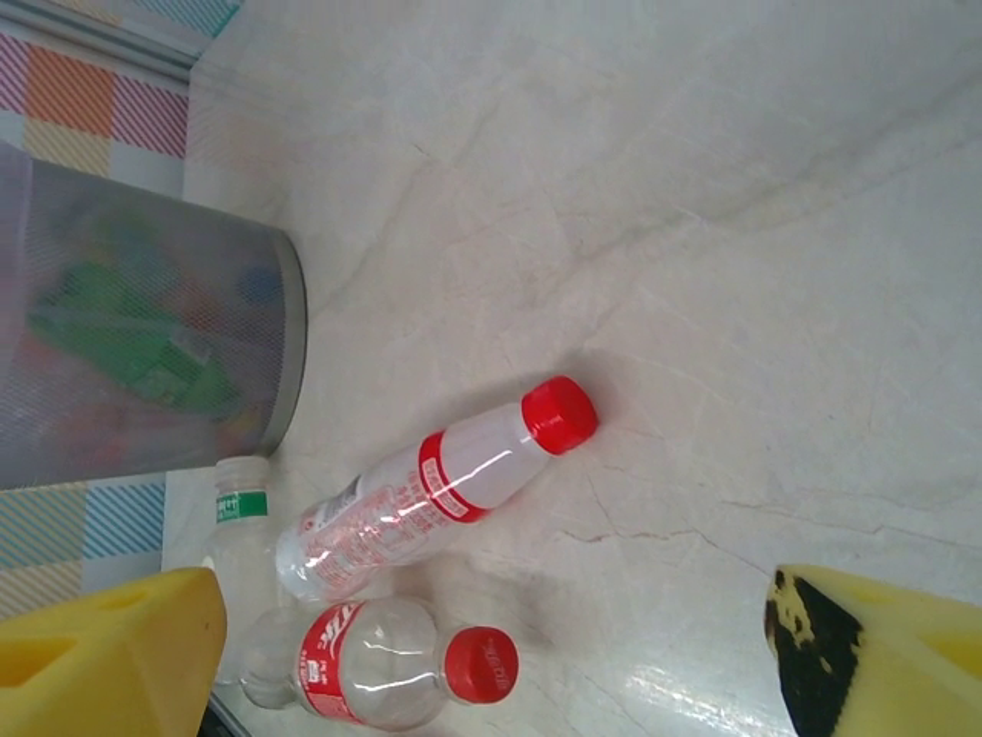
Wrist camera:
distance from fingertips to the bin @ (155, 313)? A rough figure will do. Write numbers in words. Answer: Thirty-eight centimetres
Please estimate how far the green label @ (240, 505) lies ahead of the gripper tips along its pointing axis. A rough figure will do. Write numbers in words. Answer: Thirty centimetres
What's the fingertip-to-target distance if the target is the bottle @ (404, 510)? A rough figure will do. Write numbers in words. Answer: Nineteen centimetres
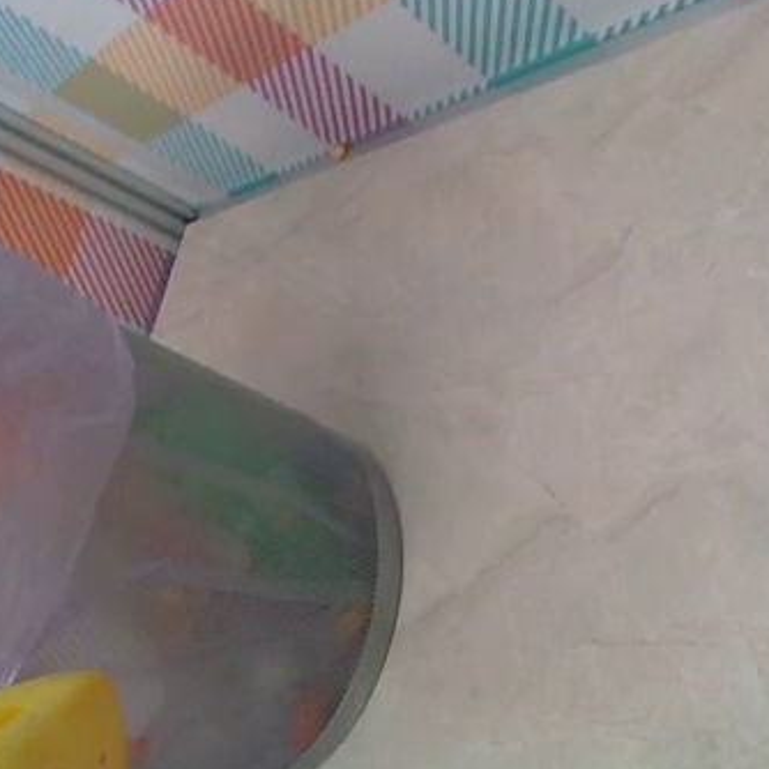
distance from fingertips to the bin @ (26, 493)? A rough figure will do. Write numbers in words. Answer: Twenty-seven centimetres
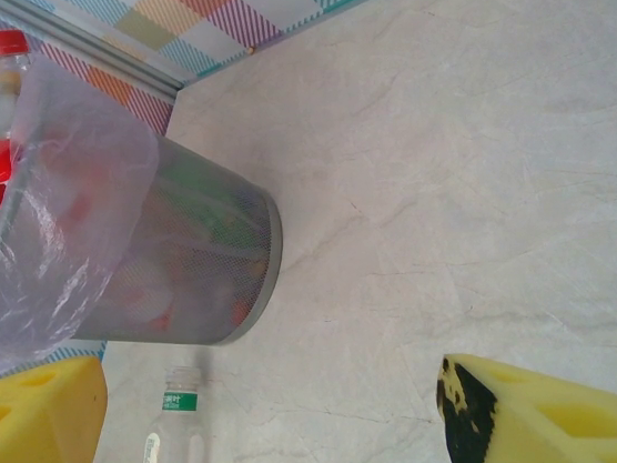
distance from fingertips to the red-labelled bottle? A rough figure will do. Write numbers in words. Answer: Thirty-six centimetres
